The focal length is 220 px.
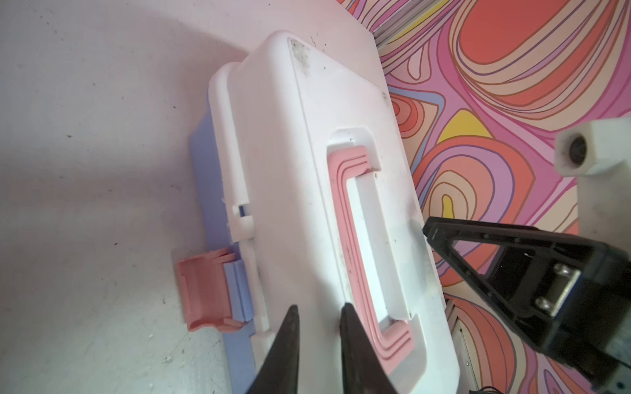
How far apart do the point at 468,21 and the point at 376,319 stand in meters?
0.700

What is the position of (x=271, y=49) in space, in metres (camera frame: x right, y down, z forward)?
(-0.023, -0.067, 0.110)

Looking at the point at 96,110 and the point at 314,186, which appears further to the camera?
the point at 96,110

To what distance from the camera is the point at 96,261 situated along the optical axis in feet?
0.444

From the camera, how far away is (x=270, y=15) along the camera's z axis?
31.3 centimetres

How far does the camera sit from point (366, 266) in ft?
0.460

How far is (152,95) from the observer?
178mm

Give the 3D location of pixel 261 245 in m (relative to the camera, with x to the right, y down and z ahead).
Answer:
(-0.031, 0.027, 0.121)

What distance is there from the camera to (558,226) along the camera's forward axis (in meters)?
0.447

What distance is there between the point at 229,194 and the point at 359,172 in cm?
8.3

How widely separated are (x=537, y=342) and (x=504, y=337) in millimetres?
546

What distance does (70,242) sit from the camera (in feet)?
0.425

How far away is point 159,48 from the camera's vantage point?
19.0 centimetres

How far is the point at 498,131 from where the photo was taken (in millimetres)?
505

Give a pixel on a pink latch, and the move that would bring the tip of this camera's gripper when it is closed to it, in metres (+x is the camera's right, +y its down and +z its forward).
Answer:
(201, 293), offset (-0.080, 0.014, 0.058)

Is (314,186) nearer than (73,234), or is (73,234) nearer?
(314,186)

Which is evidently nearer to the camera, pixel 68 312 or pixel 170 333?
pixel 68 312

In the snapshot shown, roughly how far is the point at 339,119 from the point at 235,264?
0.100 meters
